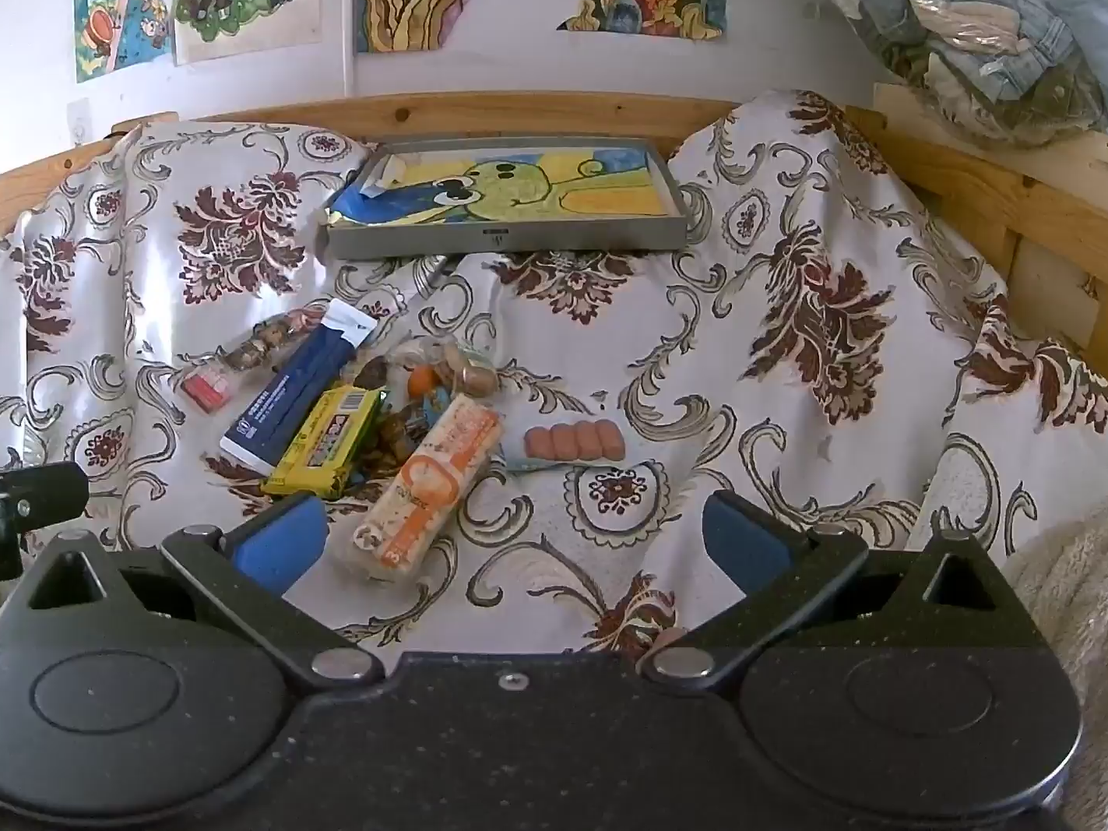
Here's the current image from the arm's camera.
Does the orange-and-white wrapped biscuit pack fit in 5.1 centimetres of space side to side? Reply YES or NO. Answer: YES
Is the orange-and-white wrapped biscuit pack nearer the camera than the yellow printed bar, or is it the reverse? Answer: That would be the orange-and-white wrapped biscuit pack.
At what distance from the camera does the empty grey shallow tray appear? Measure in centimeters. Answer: The camera is 53.1 centimetres from the empty grey shallow tray.
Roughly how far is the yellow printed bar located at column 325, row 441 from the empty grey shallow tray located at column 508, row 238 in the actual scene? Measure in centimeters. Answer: Approximately 26.4 centimetres.
